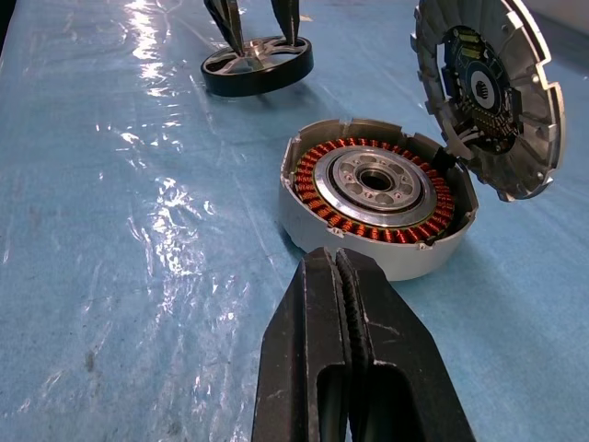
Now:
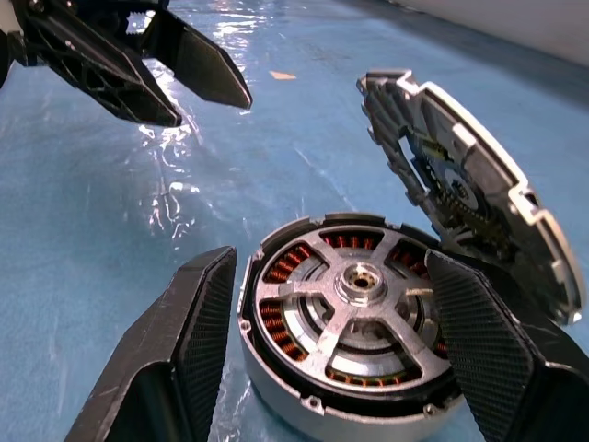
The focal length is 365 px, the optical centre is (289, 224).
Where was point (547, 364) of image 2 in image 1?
on the gripper
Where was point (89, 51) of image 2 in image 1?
out of view
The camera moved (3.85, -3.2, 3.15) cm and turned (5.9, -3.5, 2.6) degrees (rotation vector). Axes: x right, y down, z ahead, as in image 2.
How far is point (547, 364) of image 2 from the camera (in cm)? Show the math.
Match in image 1: it moves with the camera, so can't triangulate
Depth by eye ≈ 5.8 cm
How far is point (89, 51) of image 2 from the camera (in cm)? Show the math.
Match in image 1: out of view, so can't triangulate
Depth by eye ≈ 13.6 cm
